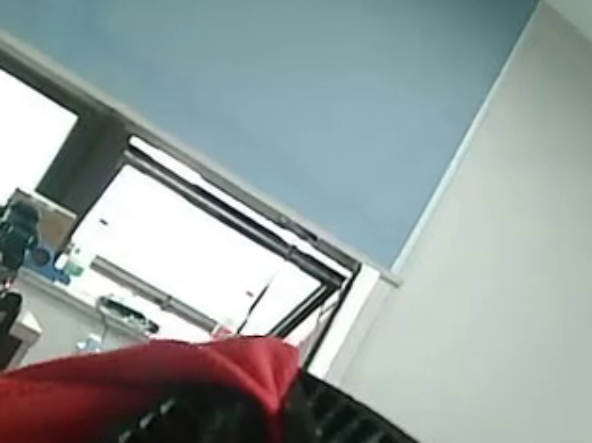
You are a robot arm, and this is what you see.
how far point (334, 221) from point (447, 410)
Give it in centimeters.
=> roughly 78 cm
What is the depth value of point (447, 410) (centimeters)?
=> roughly 279 cm
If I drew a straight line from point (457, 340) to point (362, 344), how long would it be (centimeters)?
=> roughly 35 cm
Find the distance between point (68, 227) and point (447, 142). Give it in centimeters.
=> roughly 117 cm
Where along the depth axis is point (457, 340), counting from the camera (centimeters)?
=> roughly 279 cm
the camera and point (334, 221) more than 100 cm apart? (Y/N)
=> Y
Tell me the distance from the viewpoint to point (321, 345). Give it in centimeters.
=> roughly 264 cm
